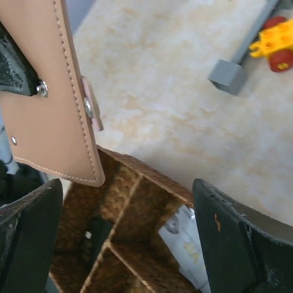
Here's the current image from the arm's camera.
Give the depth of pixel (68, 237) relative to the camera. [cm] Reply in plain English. 40.6 centimetres from the camera.
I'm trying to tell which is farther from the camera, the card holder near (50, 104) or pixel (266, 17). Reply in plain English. Looks like pixel (266, 17).
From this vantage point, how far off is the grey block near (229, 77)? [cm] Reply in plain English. 32.5 centimetres or so.
